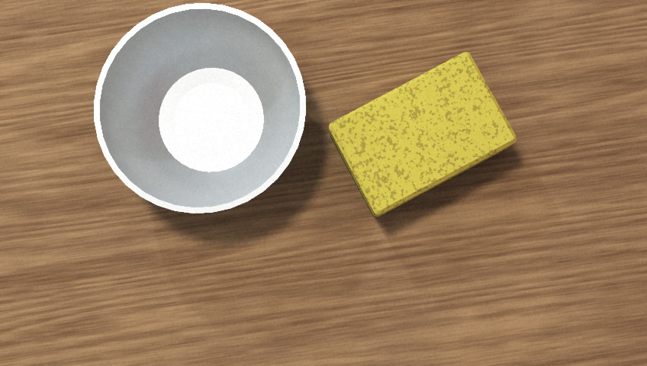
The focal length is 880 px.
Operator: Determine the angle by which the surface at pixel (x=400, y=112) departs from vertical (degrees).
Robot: 90°.
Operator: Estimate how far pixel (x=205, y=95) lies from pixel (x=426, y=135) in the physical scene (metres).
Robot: 0.130 m.
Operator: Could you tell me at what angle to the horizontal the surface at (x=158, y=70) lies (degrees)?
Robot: 49°.
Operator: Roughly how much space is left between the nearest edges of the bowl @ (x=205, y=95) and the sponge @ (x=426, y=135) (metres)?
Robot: 0.015 m.
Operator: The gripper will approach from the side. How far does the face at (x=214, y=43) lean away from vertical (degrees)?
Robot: 40°.
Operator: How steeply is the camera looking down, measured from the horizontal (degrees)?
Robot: 84°.
